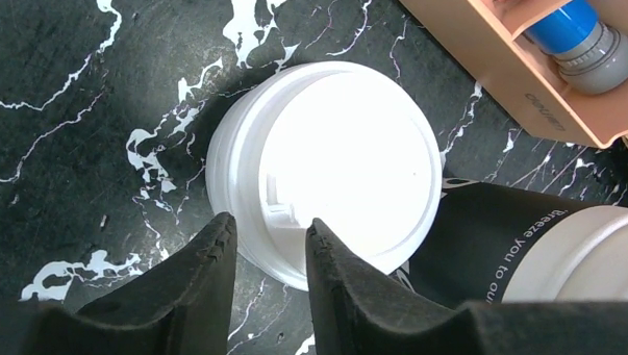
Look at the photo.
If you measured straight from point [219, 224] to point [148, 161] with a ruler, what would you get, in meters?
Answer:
0.075 m.
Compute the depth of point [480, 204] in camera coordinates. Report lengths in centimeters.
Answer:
19.3 cm.
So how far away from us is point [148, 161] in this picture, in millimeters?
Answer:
192 mm.
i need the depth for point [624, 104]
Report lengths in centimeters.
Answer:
23.6 cm.
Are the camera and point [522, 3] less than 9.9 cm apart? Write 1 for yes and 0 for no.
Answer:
0
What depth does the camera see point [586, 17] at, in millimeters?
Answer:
226 mm.
